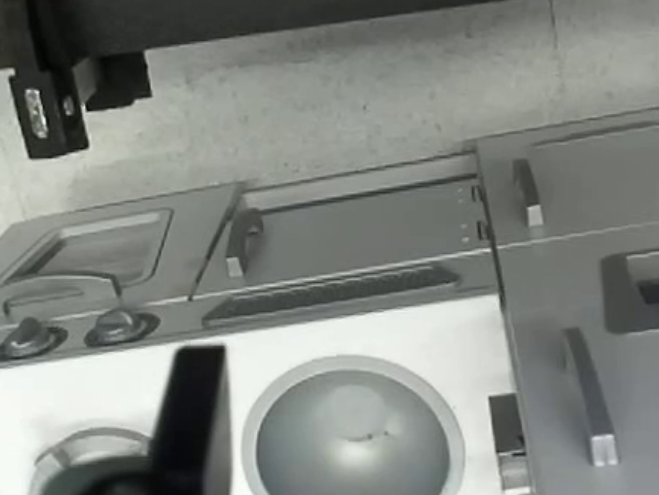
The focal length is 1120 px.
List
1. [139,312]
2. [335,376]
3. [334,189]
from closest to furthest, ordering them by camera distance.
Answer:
1. [335,376]
2. [139,312]
3. [334,189]

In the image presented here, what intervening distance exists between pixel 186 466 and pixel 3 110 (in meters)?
1.179

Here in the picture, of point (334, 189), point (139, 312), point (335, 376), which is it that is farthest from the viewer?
point (334, 189)

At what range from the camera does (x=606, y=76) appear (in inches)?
46.39

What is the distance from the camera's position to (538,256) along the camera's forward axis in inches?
32.76

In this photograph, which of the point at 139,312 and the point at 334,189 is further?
the point at 334,189

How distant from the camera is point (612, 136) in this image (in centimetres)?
106.6

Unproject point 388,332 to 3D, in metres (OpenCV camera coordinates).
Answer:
(0.042, 0.061, 0.792)

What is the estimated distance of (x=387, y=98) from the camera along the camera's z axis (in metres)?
1.204

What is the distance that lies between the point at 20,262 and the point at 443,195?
0.408 metres

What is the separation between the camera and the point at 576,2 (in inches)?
45.39

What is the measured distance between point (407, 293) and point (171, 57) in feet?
1.676

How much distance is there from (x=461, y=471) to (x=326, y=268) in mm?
195

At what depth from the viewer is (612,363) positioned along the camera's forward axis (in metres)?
0.654

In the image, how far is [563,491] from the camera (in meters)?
0.549

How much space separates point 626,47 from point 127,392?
653mm

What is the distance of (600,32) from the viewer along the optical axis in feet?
3.812

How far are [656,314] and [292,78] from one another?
602 mm

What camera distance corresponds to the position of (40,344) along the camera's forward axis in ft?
2.816

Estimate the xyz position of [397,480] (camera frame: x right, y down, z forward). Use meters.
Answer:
(0.053, 0.180, 0.858)

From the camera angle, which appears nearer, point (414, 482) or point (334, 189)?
point (414, 482)

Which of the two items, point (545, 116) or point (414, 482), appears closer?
point (414, 482)

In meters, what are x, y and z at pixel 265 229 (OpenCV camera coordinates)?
(-0.059, -0.017, 1.037)
